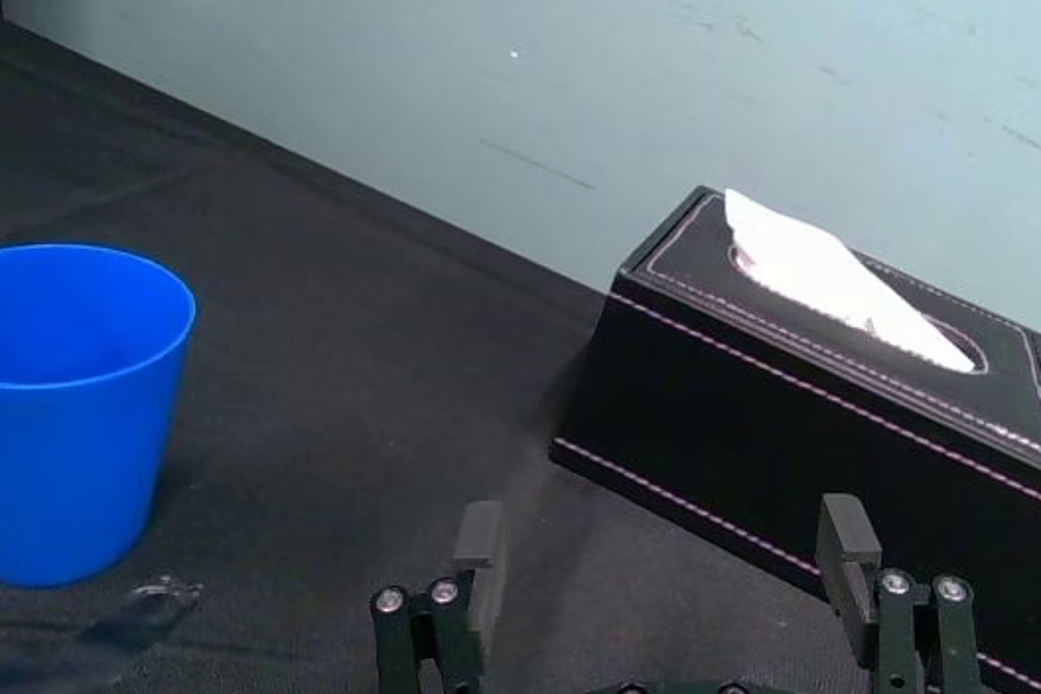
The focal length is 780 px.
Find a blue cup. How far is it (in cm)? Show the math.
Location: (81, 328)
Opposite edges: (84, 247), (84, 576)
Size in pixels = 576 - 247 = 329 px
Physical size ≈ 9.4 cm
Distance = focal length · physical size / size in pixels = 780 · 9.4 / 329 = 22.3 cm
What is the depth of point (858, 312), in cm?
30.9
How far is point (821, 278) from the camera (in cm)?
31.2
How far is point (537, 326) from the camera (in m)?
0.411
